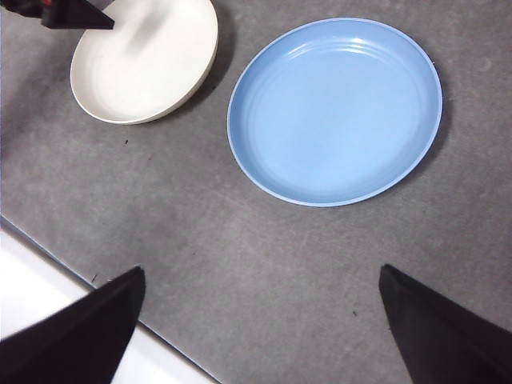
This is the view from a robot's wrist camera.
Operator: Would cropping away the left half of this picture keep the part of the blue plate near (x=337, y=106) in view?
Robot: yes
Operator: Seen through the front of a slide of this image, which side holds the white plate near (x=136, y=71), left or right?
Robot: left
